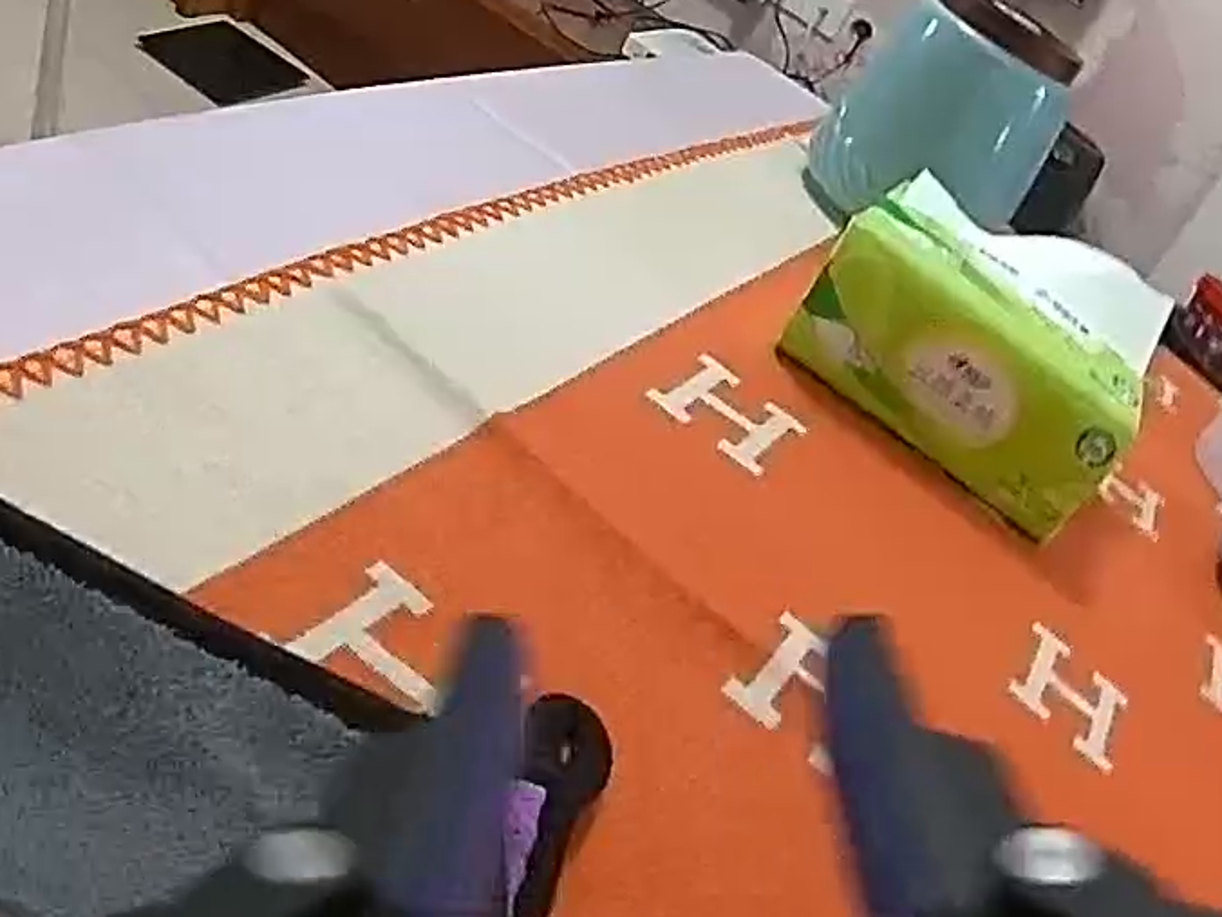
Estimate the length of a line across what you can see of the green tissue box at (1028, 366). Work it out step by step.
Actual size ≈ 13.4 cm
Edge pixels: (844, 232), (1132, 442)
Size in the image = √((1132 − 844)² + (442 − 232)²) = 356 px
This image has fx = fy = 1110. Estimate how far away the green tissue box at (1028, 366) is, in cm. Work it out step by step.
Distance = focal length × actual size ÷ size in the image = 1110 × 13.4 ÷ 356 = 41.8 cm
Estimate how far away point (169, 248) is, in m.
0.303
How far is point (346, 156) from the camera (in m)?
0.393
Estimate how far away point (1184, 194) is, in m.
1.847
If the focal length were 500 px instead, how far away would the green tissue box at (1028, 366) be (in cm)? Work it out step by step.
Distance = focal length × actual size ÷ size in the image = 500 × 13.4 ÷ 356 = 18.8 cm
